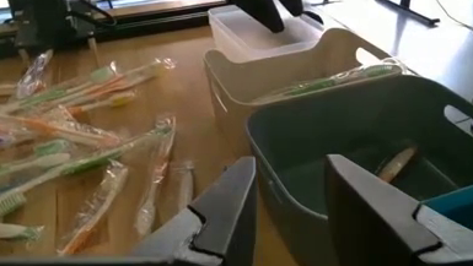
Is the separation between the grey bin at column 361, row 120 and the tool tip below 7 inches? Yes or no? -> no
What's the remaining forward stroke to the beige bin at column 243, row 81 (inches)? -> Ignoring sideways offset, the beige bin at column 243, row 81 is ahead of the fingertips along the gripper's pointing direction by 15.0 inches.
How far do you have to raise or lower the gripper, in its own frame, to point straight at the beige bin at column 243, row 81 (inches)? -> The up/down move of the end effector in its own frame that lines it up with the beige bin at column 243, row 81 is 3.8 inches down.
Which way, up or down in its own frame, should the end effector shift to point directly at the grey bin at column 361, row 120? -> To aim directly at the grey bin at column 361, row 120, the end effector must shift, in its own frame, down.
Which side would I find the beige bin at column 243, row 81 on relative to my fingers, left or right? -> Relative to the end effector, the beige bin at column 243, row 81 falls on the left.
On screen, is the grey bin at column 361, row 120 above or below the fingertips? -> In the picture, the grey bin at column 361, row 120 is above the fingertips.
